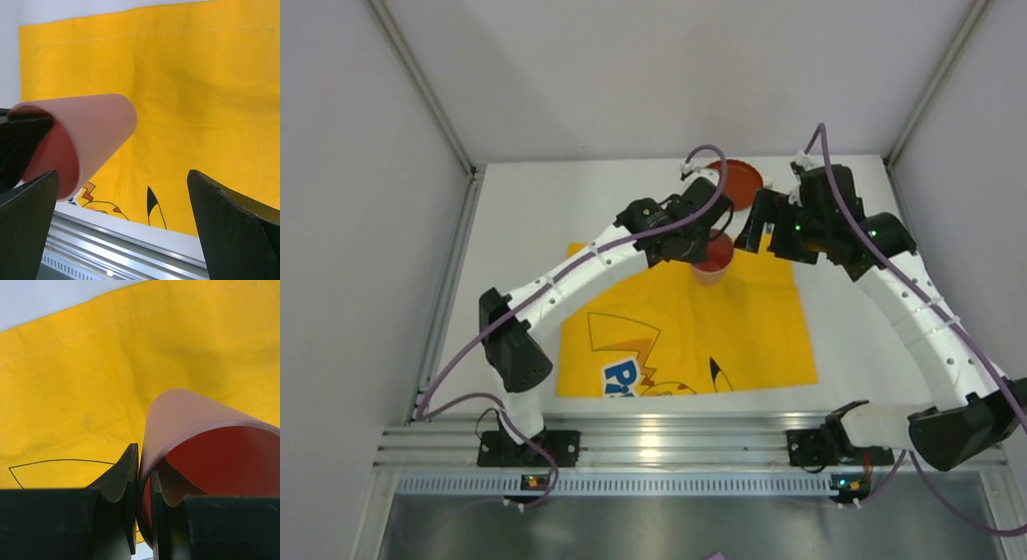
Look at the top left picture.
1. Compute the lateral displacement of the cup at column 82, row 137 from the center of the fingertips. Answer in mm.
30 millimeters to the left
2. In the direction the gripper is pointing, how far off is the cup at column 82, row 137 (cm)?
3 centimeters
